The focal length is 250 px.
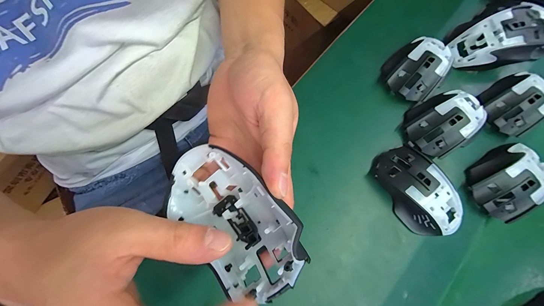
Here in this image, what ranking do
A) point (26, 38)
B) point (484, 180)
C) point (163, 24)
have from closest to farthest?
point (26, 38) → point (163, 24) → point (484, 180)

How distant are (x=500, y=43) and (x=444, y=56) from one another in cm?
7.1

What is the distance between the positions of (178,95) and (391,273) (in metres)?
0.334

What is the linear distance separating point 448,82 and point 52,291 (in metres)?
0.470

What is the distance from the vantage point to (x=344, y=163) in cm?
32.7

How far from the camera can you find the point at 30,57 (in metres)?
0.207

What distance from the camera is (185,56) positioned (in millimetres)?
301

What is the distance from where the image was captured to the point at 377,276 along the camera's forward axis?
11.39 inches

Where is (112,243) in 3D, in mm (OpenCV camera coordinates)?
(-95, 53, 146)

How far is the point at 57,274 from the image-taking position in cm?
13.1

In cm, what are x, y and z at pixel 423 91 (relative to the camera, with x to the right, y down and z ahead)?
(20.3, -8.2, 33.1)

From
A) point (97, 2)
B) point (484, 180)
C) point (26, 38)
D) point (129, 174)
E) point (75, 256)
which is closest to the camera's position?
point (75, 256)

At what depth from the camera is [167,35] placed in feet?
0.897

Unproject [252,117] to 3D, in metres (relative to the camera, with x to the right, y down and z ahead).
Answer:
(-0.015, -0.026, 0.184)

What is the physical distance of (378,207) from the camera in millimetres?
305

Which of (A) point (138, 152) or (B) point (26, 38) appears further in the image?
(A) point (138, 152)

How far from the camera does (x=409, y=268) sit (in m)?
0.291

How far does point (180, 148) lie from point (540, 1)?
559 millimetres

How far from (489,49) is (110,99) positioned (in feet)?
1.578

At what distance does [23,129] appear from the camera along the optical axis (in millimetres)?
259

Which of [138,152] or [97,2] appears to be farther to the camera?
[138,152]

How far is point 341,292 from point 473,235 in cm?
18.3

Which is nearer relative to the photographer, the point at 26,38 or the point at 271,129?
the point at 271,129
